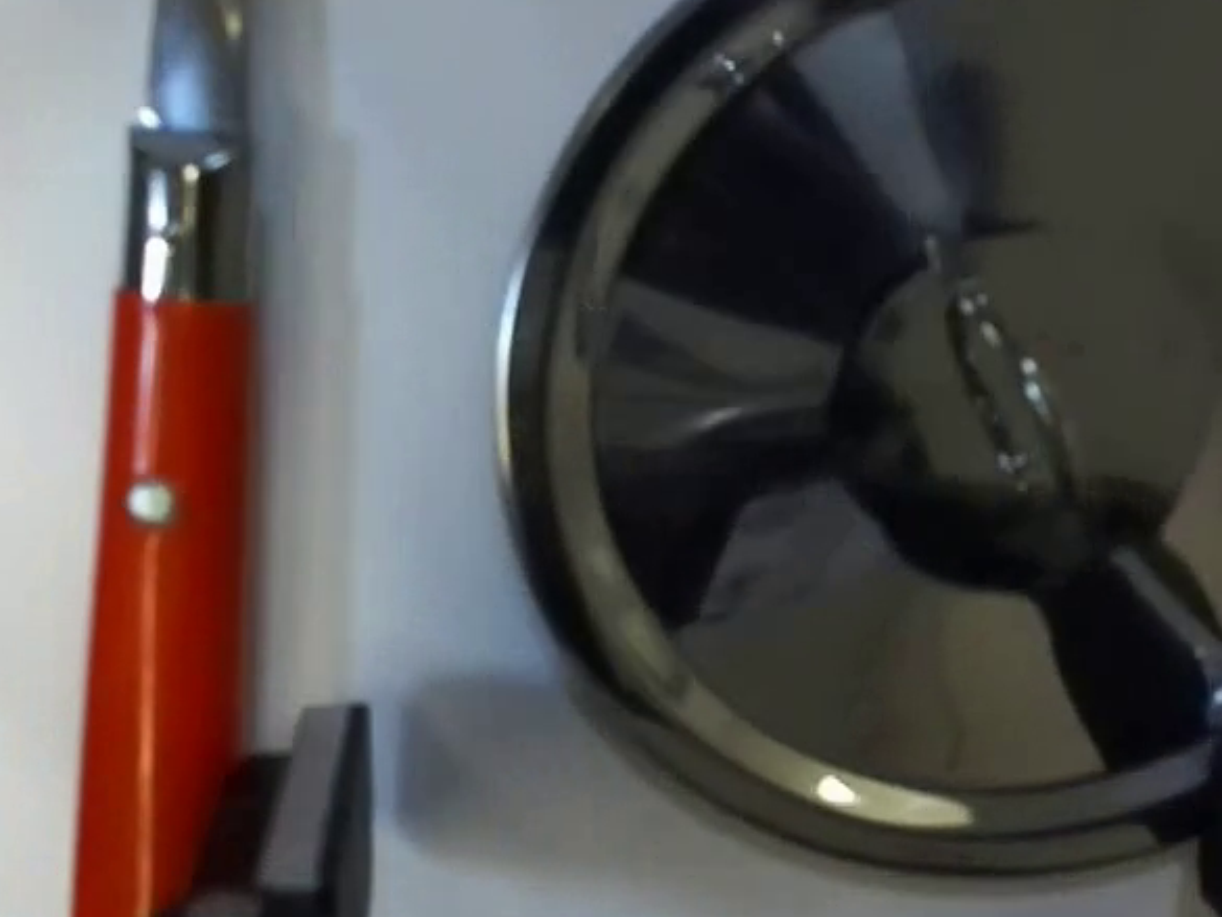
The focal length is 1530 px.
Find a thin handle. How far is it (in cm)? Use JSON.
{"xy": [163, 682], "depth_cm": 15.3}
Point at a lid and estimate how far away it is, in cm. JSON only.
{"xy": [1072, 134], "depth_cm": 14.1}
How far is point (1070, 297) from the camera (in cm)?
14.6
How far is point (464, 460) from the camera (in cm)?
15.6
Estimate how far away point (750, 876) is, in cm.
16.8
